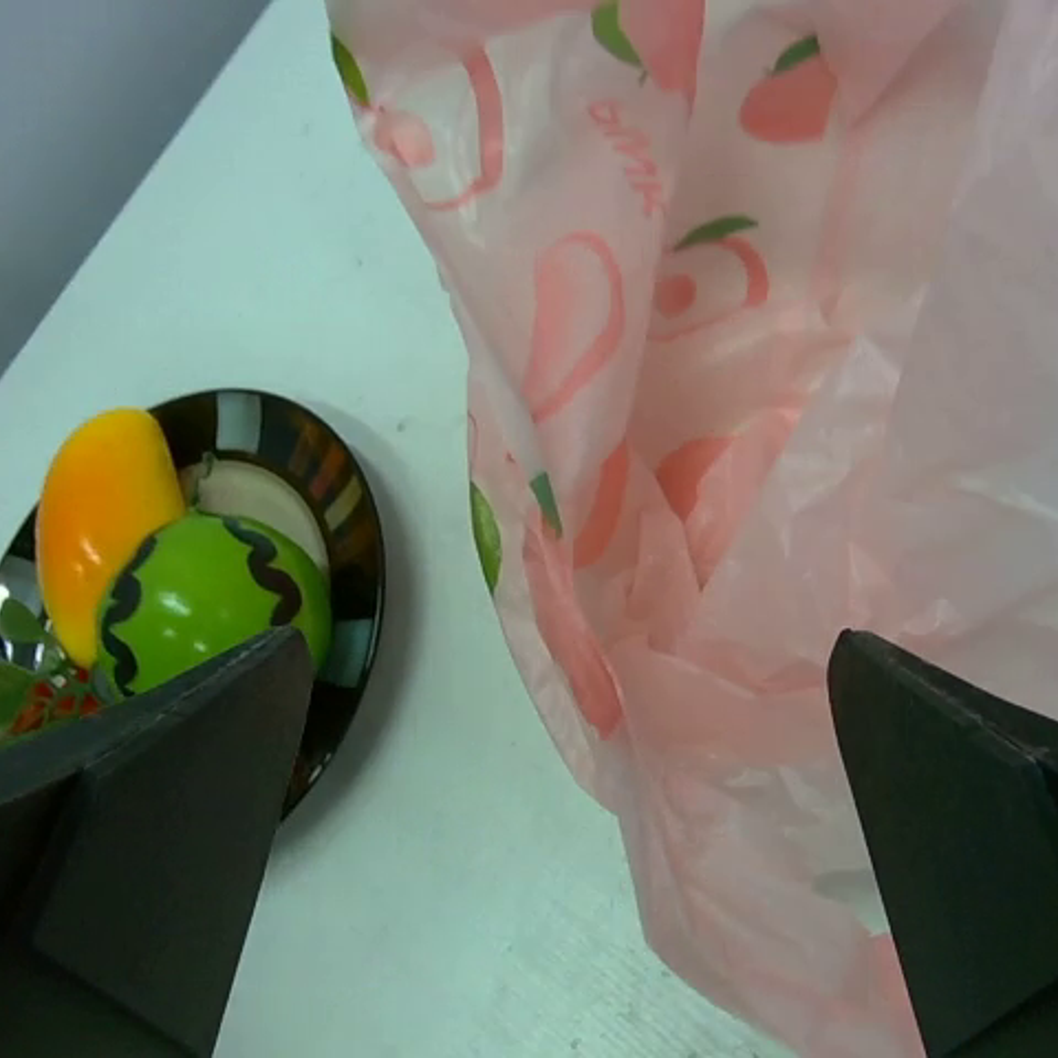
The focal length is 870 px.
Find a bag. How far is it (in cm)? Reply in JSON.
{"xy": [821, 281], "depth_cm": 33.3}
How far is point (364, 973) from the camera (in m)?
0.313
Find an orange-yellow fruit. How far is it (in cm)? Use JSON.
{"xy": [111, 494], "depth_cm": 35.8}
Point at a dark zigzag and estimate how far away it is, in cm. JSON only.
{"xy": [272, 578], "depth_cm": 30.7}
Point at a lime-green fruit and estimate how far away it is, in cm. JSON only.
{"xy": [208, 583], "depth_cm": 29.3}
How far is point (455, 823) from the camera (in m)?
0.320
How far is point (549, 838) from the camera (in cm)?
30.6
